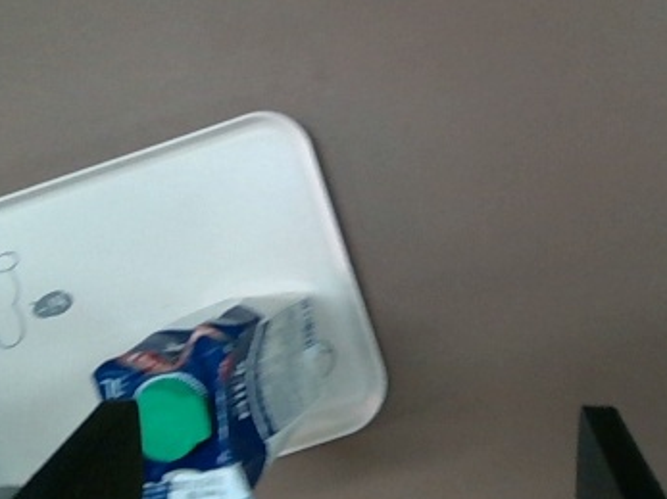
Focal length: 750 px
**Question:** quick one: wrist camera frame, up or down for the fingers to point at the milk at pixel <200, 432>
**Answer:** down

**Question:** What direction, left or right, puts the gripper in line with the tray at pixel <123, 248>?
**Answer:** left

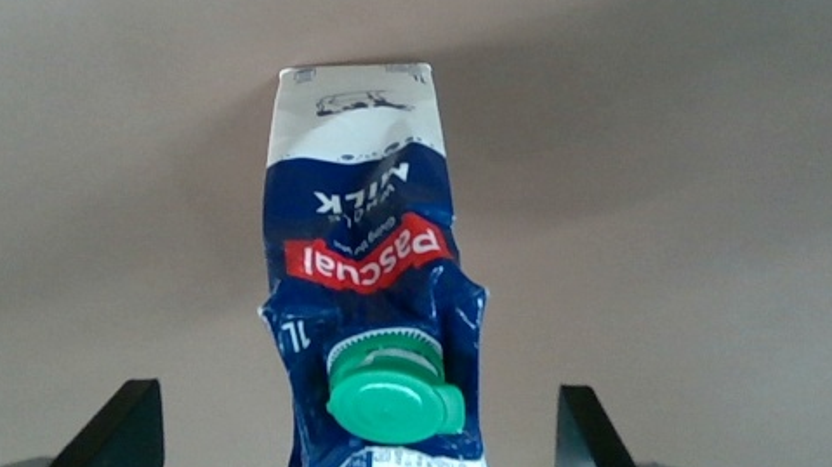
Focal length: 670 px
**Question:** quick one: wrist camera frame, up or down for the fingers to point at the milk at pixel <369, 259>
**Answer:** up

